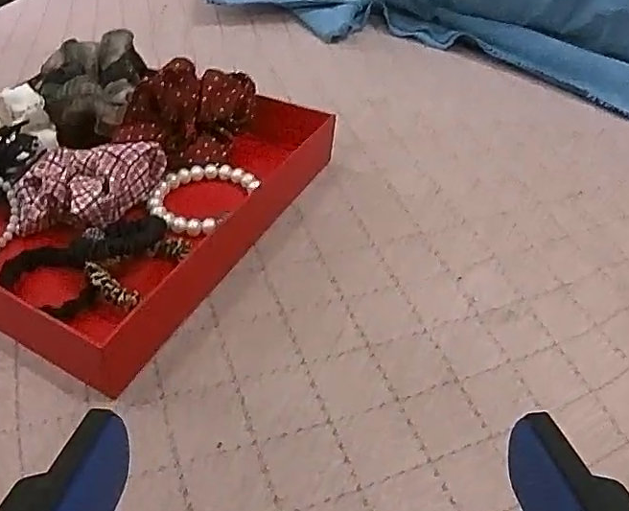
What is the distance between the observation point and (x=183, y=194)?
1.186 feet

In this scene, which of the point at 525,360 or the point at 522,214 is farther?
the point at 522,214

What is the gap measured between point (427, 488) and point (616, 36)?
53.0 cm

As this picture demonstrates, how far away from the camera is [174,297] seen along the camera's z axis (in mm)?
268

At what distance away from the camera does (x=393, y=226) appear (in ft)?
1.188

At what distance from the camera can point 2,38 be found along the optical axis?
582 millimetres

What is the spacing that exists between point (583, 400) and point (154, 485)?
206 millimetres

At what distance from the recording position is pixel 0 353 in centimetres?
25.6

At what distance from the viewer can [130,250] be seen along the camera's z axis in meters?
0.281

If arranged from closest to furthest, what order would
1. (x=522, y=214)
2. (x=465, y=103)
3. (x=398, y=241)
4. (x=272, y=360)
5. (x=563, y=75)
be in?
(x=272, y=360)
(x=398, y=241)
(x=522, y=214)
(x=465, y=103)
(x=563, y=75)

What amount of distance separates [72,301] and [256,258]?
4.15 inches

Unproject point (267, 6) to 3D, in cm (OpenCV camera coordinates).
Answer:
(-5.5, -29.4, 65.2)

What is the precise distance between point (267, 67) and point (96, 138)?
198 mm

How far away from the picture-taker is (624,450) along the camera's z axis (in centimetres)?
24.4

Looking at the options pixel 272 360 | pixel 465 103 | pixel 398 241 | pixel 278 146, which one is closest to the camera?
pixel 272 360

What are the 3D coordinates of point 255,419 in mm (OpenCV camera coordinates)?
(-26, 71, 247)

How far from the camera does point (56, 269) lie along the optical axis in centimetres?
29.9

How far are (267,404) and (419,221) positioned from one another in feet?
0.547

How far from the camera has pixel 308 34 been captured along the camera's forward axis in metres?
0.599

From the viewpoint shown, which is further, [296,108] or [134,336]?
[296,108]

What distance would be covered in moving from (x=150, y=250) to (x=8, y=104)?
15.7 centimetres

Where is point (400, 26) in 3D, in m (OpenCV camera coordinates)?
(0.097, -0.259, 0.626)

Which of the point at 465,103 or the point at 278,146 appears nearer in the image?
the point at 278,146
